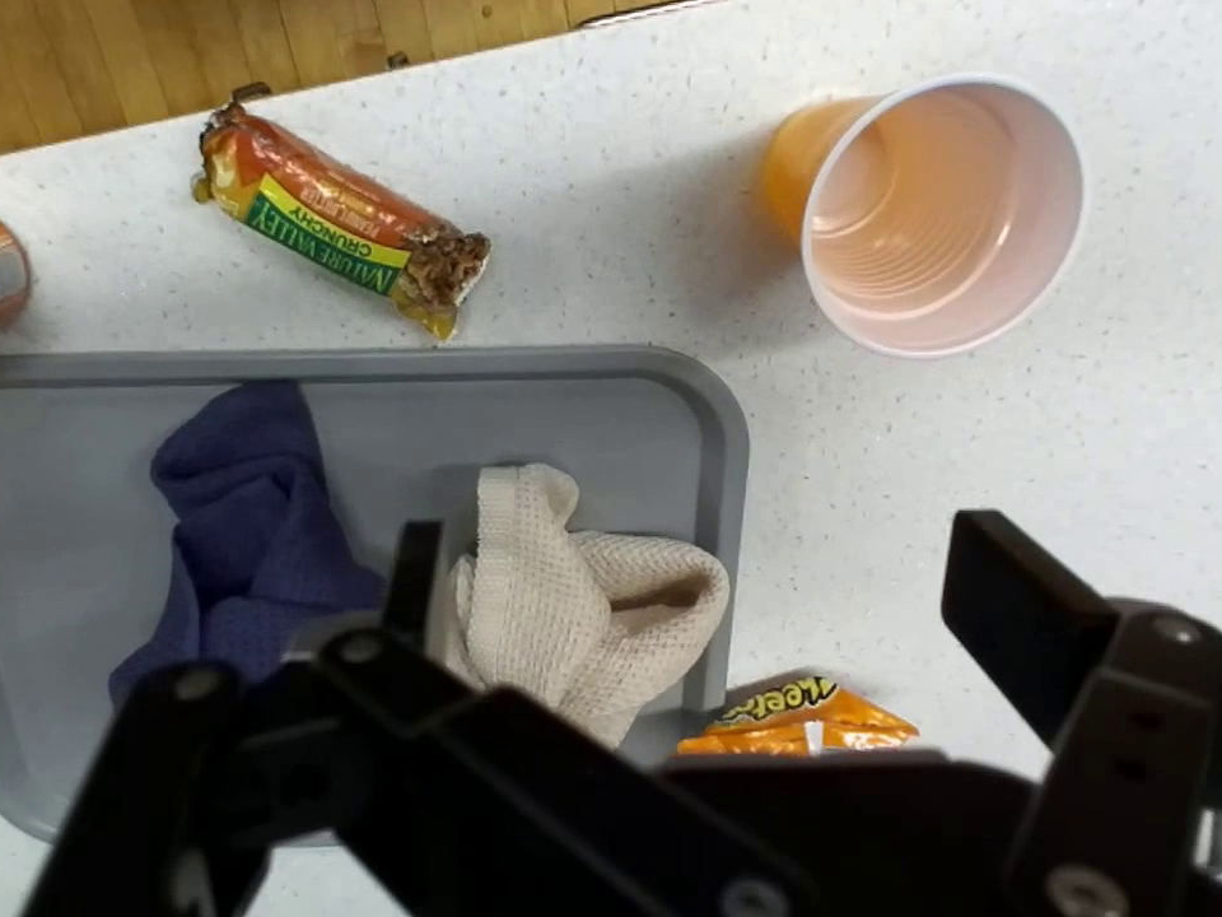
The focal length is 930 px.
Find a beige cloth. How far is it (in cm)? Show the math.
Pixel: (591, 606)
Opposite edges: (473, 557), (690, 665)
Apparent size = √((690 − 473)² + (665 − 557)²) = 242 px
True size ≈ 11.8 cm
Depth = focal length × true size ÷ apparent size = 930 × 11.8 ÷ 242 = 45.3 cm
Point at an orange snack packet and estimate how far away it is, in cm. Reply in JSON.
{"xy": [794, 715], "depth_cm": 51.3}
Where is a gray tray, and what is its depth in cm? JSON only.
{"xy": [13, 443], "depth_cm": 45.1}
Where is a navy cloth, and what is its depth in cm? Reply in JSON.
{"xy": [267, 575], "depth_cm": 41.5}
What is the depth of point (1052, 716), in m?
0.132
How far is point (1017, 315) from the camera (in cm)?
32.3
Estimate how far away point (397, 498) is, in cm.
46.6
